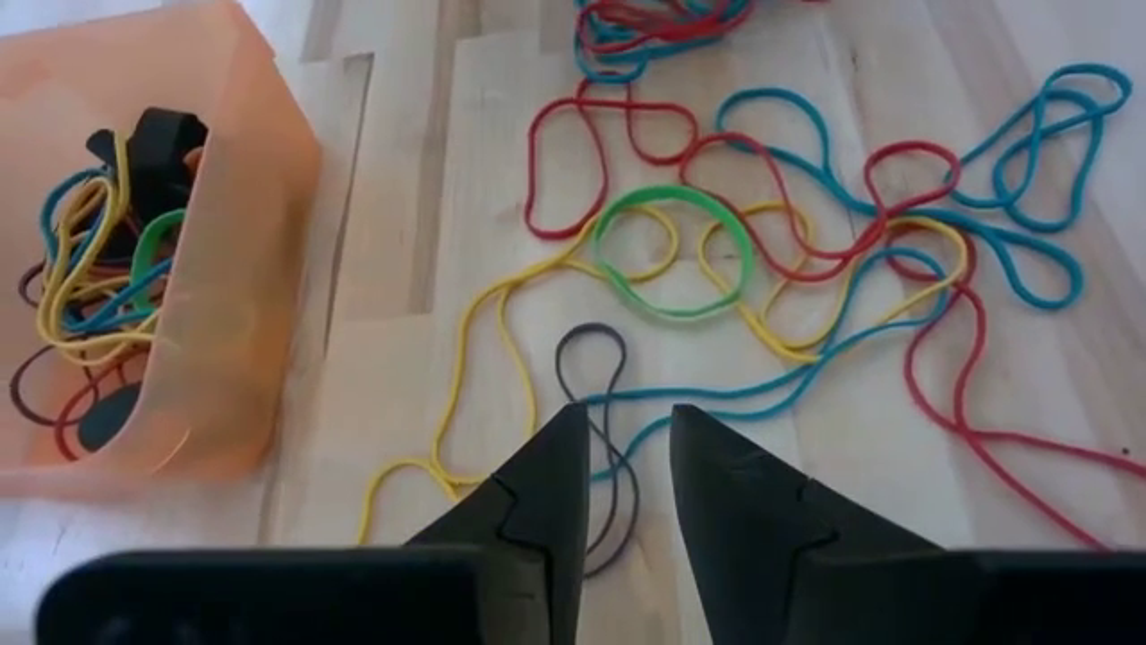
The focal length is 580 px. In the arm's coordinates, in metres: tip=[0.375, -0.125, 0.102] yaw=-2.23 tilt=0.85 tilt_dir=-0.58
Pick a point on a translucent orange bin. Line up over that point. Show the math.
Translucent orange bin: pixel (181, 56)
Where the gripper would land: (636, 519)
Gap right in the picture ~ -0.184 m
Gap up in the picture ~ 0.182 m
Picture right, in the arm's axes = (cos(yaw), sin(yaw)) = (cos(-2.23), sin(-2.23)) = (-0.612, -0.790)
Picture up, in the arm's axes = (-sin(yaw), cos(yaw)) = (0.790, -0.612)
Move = gap right * picture right + gap up * picture up = -0.184 * (-0.612, -0.790) + 0.182 * (0.790, -0.612) = (0.256, 0.034) m
New position = tip + move = (0.375, -0.125) + (0.256, 0.034) = (0.631, -0.091) m
Distance to move = sqrt(0.256**2 + 0.034**2) = 0.258 m
Lined up before moving (within 0.02 m)? 0.258 >= 0.02, so no
